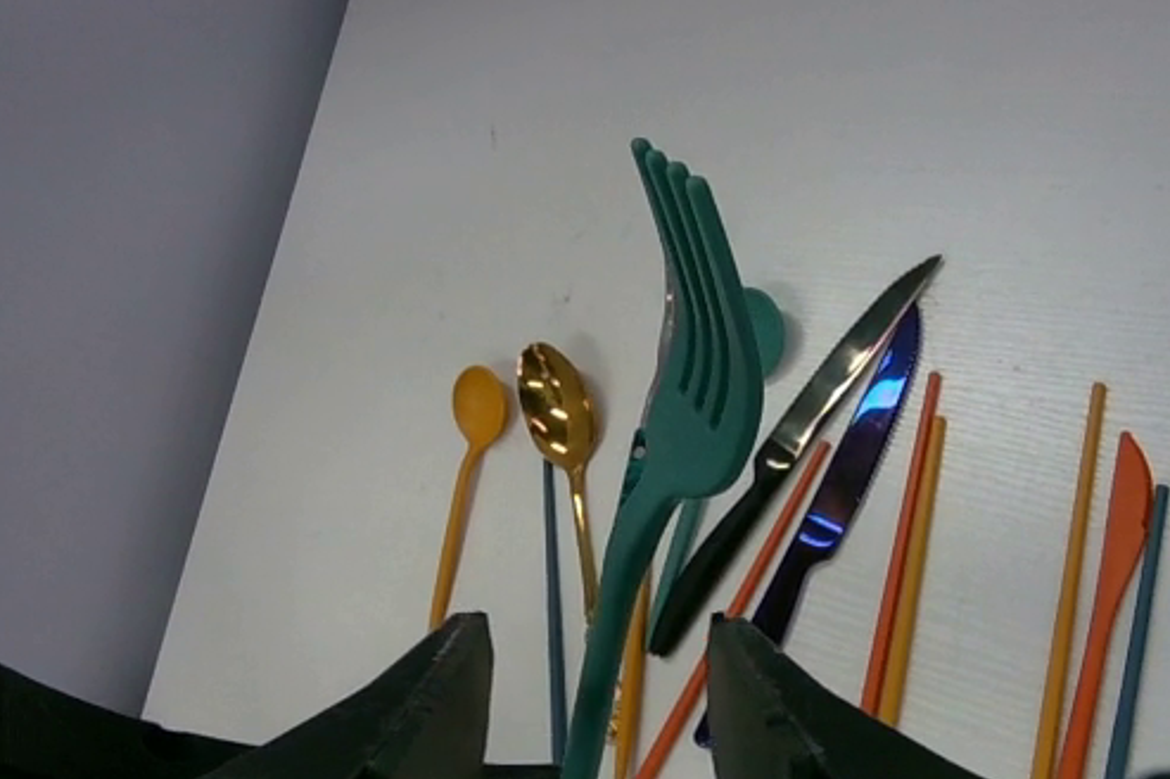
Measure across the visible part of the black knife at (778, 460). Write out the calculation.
Actual span ≈ 20.4 cm
Edge pixels: (651, 643), (913, 269)
Span in pixels = √((913 - 651)² + (643 - 269)²) = 457 px
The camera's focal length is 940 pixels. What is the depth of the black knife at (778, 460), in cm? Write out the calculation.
Distance from the camera = focal length × actual span / span in pixels = 940 × 20.4 / 457 = 42.0 cm
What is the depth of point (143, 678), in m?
0.724
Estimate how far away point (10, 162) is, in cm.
57.2
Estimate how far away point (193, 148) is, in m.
0.657
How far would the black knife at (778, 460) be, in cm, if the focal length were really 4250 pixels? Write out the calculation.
Distance from the camera = focal length × actual span / span in pixels = 4250 × 20.4 / 457 = 189.7 cm
